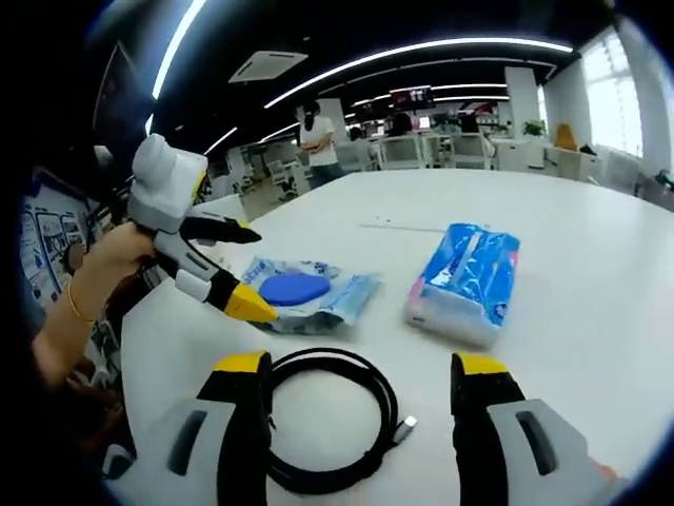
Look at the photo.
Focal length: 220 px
Estimate the distance that separates the surface at (218, 207) and the surface at (204, 218). [cm] Number only.
Answer:
192.4
Assess if the surface at (388, 260) is at a larger distance from the camera than the surface at (388, 151).
Answer:
No.
please estimate depth for the surface at (510, 163)
[cm] Number only.
Answer:
207.4
How far apart are the surface at (388, 260) and the surface at (345, 324) in real space, point to point in cm? Number only.
Answer:
12.7
Let me know the depth of the surface at (424, 427). [cm] Number only.
Answer:
12.3
So how far away from us is the surface at (218, 207) in this picture in cm? Number only.
Answer:
172.4
How far off is the surface at (345, 324) from whoever took this picture in cm? Number only.
Answer:
23.6
